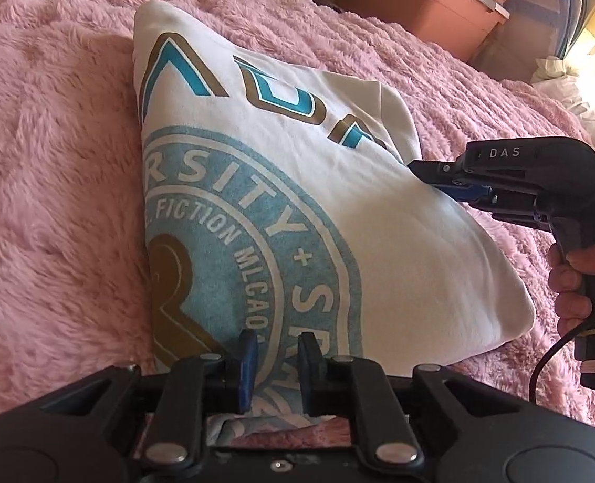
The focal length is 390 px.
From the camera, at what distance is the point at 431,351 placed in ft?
0.601

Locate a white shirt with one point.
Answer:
(324, 218)

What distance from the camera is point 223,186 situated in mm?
181

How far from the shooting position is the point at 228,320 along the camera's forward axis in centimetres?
14.9

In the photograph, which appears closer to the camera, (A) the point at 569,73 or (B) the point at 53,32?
(B) the point at 53,32

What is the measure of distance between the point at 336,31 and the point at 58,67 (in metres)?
0.533

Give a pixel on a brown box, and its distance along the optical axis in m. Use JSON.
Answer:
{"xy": [419, 3], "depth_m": 1.128}

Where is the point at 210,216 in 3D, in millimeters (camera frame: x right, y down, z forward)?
(-38, -11, 170)

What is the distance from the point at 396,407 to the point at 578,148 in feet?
0.639

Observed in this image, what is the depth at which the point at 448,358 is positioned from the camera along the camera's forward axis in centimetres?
18.8

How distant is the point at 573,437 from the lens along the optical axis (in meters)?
0.054

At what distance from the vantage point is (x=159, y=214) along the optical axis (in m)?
0.169

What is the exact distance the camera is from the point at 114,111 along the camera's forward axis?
23.5cm

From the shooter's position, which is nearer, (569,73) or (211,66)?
(211,66)

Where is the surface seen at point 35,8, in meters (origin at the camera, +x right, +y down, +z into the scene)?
(-0.270, -0.245, 0.285)

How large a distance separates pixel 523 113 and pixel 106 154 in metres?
0.980

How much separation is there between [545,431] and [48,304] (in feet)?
0.568

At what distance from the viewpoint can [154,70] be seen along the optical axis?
0.221 metres
